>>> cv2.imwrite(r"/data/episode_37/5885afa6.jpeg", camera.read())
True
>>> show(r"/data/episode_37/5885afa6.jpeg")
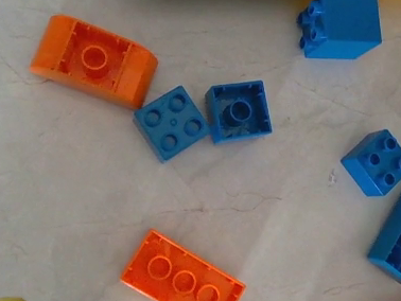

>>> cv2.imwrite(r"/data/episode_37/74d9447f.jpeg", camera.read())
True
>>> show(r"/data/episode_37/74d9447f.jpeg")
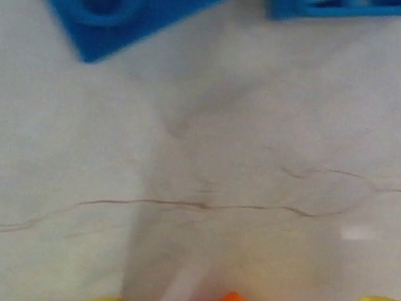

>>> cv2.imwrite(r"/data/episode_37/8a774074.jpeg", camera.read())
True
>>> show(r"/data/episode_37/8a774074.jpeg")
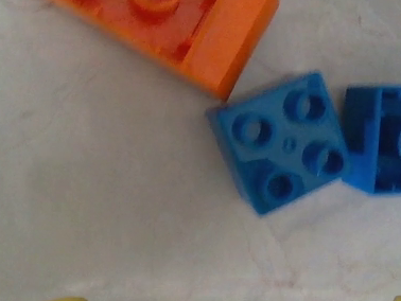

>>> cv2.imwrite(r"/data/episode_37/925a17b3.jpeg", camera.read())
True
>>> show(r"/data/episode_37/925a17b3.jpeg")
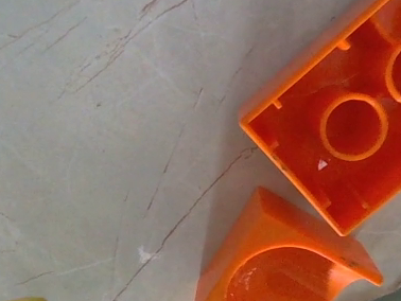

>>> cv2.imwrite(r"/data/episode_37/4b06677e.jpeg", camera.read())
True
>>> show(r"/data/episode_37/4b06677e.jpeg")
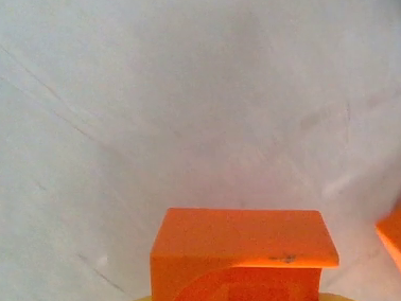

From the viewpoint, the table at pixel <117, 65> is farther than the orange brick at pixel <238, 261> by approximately 26 millimeters.
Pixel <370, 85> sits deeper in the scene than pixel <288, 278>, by 24 millimeters.
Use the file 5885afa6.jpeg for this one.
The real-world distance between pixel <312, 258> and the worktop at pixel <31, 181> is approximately 172 millimeters.
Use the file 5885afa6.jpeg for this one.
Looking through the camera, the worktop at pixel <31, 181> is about 233 millimeters away.
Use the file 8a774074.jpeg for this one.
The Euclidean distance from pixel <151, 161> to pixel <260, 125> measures 35 millimeters.
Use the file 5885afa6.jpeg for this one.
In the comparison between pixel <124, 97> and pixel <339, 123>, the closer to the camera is pixel <124, 97>.
